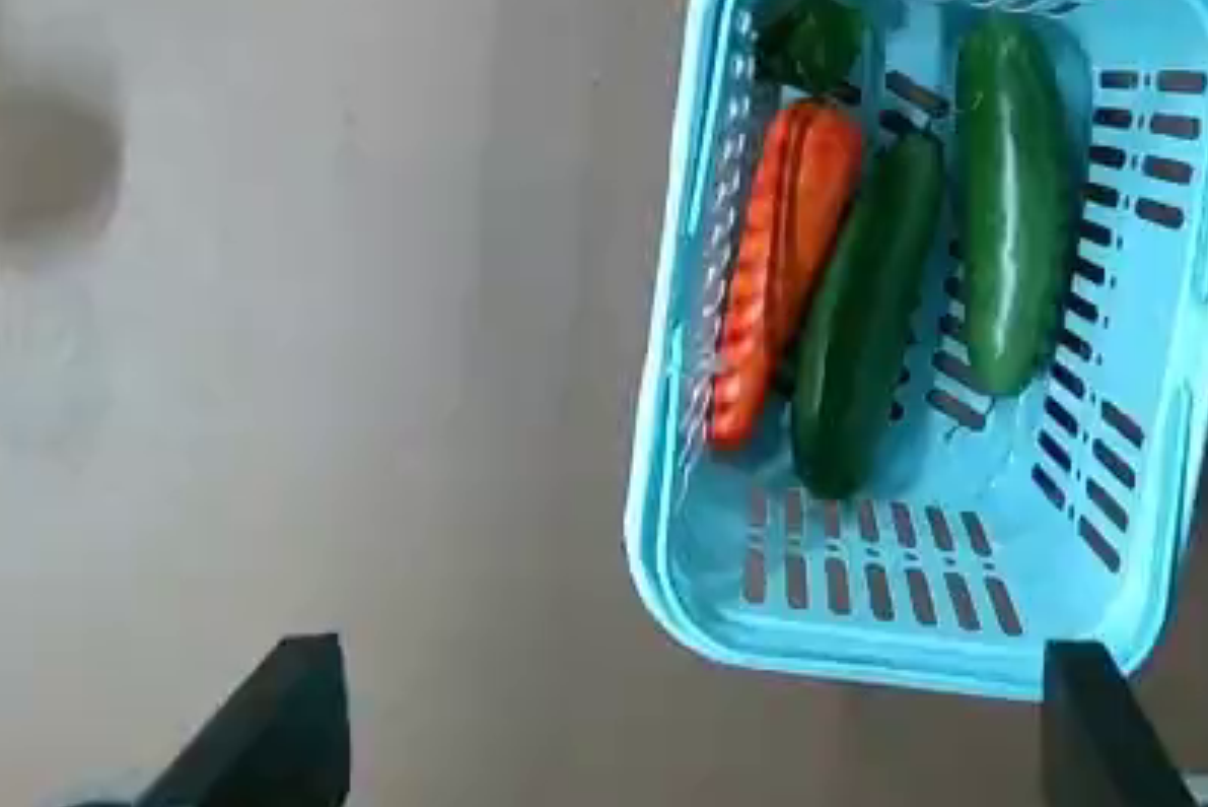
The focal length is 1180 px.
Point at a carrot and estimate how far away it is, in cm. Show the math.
Location: (807, 169)
Endpoints: (727, 448), (825, 105)
Apparent size = sqrt((825 - 727)^2 + (448 - 105)^2) = 357 px
Real size ≈ 16.6 cm
Depth = focal length * real size / apparent size = 1180 * 16.6 / 357 = 54.9 cm
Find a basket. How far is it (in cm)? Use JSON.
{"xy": [1017, 522], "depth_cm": 53.2}
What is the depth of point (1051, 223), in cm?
51.7
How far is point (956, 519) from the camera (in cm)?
54.6
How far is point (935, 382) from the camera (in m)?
0.56
